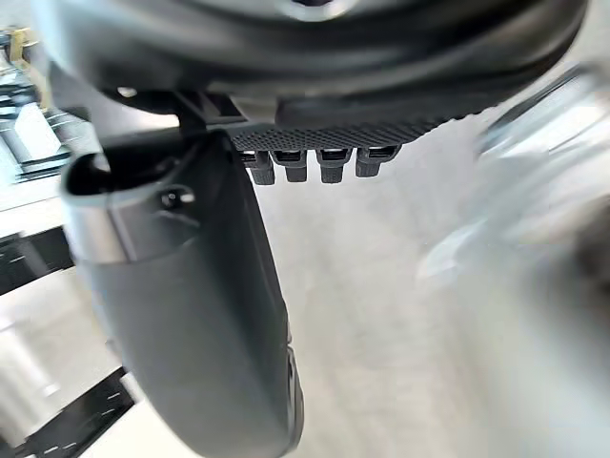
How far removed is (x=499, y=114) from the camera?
0.26 m

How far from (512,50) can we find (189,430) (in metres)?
0.09

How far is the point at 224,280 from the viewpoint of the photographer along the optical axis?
0.05 m

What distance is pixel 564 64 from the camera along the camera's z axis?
0.736ft

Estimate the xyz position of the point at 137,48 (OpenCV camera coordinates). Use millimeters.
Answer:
(-25, -26, 41)

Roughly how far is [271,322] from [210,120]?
45 millimetres

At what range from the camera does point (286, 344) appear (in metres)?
0.07

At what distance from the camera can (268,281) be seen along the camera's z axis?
62 mm

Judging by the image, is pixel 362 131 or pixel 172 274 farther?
pixel 362 131

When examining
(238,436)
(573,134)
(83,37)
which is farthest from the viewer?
(573,134)

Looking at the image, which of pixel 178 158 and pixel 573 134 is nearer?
pixel 178 158

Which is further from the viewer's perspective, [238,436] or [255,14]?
[238,436]

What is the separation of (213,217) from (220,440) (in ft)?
0.15

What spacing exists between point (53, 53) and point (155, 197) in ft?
0.09

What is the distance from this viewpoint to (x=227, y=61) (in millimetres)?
46

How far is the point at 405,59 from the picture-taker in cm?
4.8

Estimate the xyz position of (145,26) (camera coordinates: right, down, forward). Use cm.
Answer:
(-2.2, -2.8, 3.9)

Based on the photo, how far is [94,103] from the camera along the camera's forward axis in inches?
1.74

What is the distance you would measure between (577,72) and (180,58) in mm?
303

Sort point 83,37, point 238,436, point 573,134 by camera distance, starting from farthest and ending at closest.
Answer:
1. point 573,134
2. point 238,436
3. point 83,37

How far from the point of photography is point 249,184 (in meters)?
0.07

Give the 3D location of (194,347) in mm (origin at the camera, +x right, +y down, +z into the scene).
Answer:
(-20, 19, 49)

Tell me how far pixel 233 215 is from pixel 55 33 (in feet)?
0.11
